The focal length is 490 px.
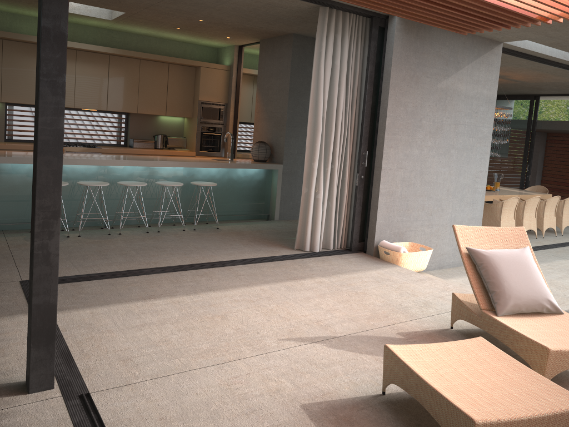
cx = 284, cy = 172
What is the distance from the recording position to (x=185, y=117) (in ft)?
31.4

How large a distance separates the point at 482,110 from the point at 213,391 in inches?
225

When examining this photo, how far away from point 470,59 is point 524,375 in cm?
500

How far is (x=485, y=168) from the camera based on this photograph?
7.21m

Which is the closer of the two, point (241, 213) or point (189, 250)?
point (189, 250)

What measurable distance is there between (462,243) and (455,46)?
3.53 metres

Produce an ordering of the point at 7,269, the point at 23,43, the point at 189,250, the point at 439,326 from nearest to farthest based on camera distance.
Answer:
the point at 439,326
the point at 7,269
the point at 189,250
the point at 23,43

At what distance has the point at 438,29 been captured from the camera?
248 inches

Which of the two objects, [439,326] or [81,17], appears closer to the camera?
[439,326]

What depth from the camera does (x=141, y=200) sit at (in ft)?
22.2

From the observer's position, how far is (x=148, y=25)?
792cm

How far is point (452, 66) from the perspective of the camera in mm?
6525

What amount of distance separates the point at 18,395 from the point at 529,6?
5.01 meters

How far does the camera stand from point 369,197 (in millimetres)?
6204

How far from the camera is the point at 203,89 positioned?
9.10 metres

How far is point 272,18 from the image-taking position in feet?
22.0

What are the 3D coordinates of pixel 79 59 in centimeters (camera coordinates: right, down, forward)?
(-336, -184, 806)

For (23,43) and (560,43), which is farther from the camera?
(23,43)

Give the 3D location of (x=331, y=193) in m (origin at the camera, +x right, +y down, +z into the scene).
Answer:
(0.58, 0.26, 6.11)

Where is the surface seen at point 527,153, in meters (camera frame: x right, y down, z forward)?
(6.84, -0.52, 13.81)

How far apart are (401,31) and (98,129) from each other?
224 inches

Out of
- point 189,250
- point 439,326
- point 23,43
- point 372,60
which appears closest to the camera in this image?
point 439,326

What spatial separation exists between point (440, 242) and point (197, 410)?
500 centimetres
